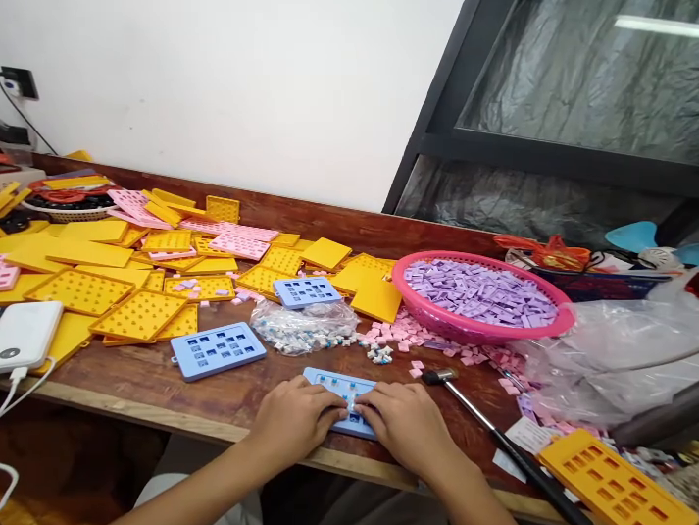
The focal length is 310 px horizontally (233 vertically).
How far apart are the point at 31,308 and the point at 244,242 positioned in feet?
1.539

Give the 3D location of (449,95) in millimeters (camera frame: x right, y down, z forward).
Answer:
(229, -518, 745)

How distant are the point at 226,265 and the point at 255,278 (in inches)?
4.33

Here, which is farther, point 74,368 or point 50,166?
point 50,166

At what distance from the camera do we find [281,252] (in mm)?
841

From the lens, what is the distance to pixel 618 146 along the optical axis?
933 millimetres

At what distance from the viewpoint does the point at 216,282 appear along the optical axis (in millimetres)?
680

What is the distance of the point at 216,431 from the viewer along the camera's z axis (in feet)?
1.252

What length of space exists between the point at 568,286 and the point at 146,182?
1.213 meters

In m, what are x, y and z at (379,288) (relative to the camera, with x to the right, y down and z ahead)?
(0.064, 0.080, 0.737)

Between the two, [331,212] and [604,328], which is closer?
[604,328]

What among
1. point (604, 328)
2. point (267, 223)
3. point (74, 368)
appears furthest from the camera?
point (267, 223)

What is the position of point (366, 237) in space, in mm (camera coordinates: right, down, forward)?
(45, -98, 934)

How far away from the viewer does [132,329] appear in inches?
19.12

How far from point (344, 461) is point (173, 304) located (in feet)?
1.417

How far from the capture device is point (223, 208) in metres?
0.915

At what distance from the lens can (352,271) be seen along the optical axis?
804 millimetres

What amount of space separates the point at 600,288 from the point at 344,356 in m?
0.671

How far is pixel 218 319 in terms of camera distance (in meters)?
0.587

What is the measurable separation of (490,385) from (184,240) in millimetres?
782

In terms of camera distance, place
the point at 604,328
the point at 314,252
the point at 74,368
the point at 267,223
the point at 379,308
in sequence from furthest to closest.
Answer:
the point at 267,223 > the point at 314,252 > the point at 379,308 > the point at 604,328 > the point at 74,368

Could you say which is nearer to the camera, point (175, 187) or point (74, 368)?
point (74, 368)

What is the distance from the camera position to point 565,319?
0.619 metres
